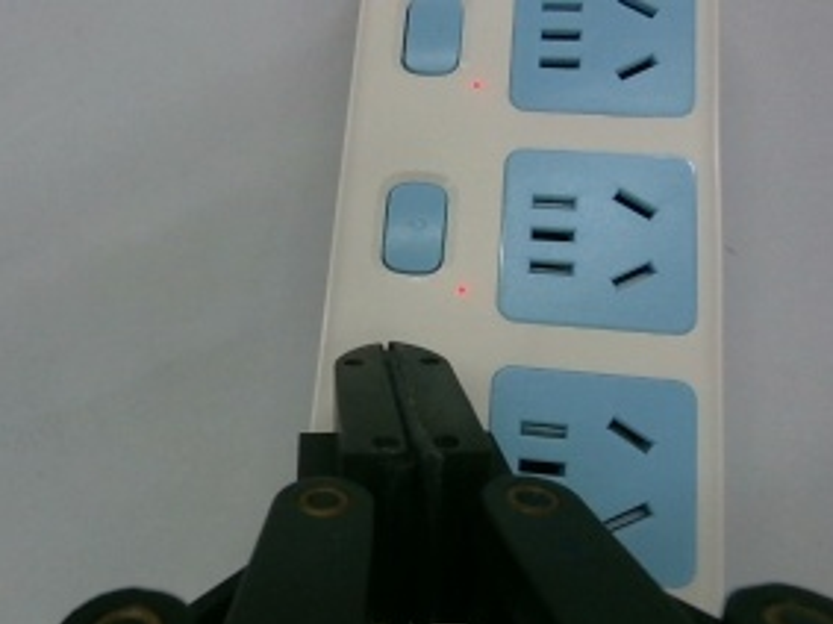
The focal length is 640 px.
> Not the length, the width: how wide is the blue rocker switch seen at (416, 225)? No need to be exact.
0.01 meters
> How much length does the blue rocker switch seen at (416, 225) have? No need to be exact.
0.02 meters
